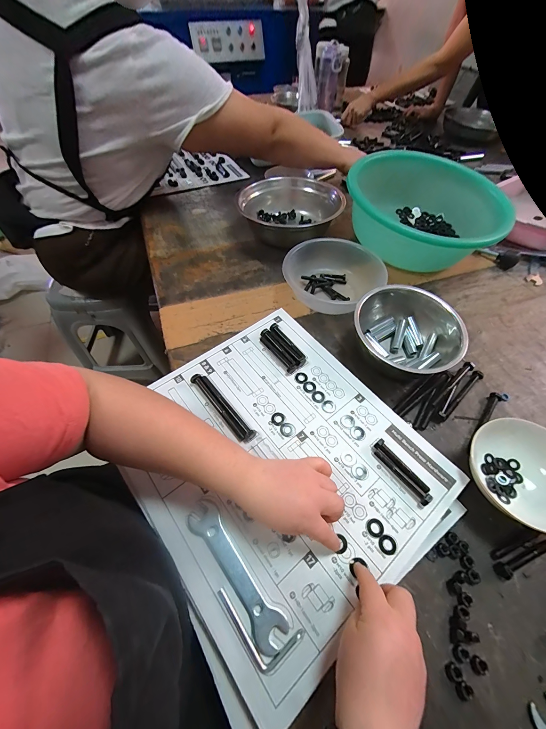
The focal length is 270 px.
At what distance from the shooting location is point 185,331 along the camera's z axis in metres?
0.504

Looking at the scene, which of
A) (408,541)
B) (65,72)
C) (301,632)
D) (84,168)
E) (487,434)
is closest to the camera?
(301,632)

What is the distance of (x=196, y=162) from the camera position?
0.975 m

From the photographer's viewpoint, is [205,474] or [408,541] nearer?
[205,474]

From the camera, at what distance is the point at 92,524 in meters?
0.200

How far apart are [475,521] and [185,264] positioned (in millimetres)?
683

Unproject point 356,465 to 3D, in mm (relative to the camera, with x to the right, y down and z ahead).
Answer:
(110, 134, 352)

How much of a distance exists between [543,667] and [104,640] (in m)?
0.422

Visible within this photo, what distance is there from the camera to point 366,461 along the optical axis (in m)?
0.356

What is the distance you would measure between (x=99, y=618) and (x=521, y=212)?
47.37 inches

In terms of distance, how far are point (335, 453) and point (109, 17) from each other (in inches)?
31.04

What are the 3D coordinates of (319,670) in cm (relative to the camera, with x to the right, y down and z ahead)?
(4.3, 28.2, 24.0)

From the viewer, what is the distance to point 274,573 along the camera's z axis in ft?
0.931

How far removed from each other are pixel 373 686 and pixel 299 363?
1.097 feet

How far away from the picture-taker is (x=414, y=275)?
620 millimetres

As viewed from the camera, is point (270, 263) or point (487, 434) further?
point (270, 263)

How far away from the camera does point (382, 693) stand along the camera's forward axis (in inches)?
7.25

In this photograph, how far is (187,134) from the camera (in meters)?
0.628

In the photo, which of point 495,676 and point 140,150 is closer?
point 495,676

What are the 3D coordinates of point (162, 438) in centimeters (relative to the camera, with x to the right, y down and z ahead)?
(-10.6, 7.3, 26.2)

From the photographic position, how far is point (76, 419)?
23.6 cm

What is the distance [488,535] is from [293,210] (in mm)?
769

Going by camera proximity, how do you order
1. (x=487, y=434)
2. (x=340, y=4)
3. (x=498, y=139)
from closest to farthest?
(x=487, y=434) → (x=498, y=139) → (x=340, y=4)
